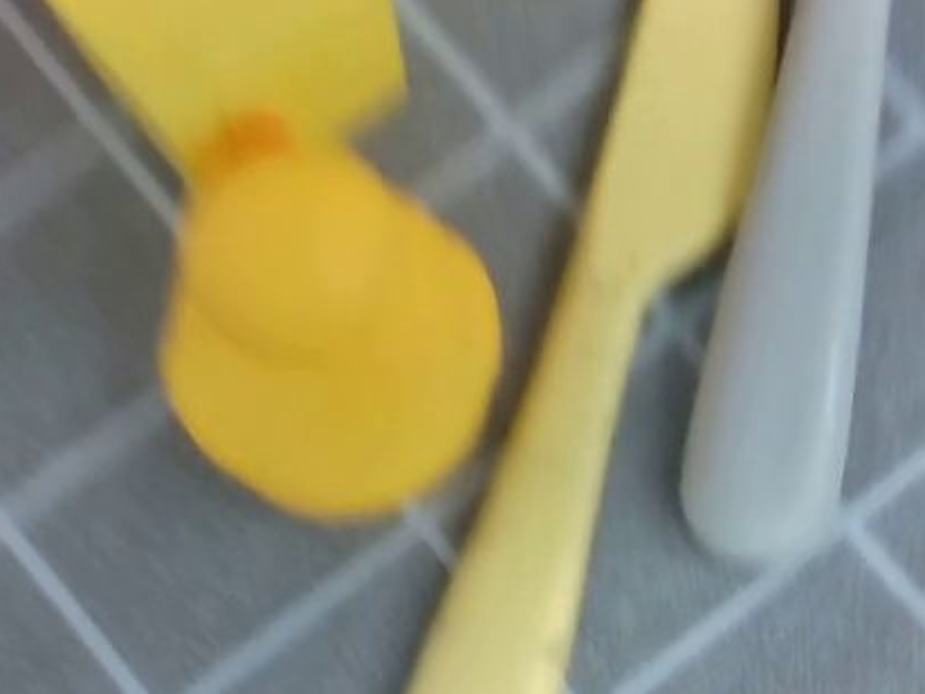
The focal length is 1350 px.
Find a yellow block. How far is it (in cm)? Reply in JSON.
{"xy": [203, 32], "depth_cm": 18.0}
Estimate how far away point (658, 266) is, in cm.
19.9
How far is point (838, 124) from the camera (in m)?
0.205
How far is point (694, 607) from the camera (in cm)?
20.1
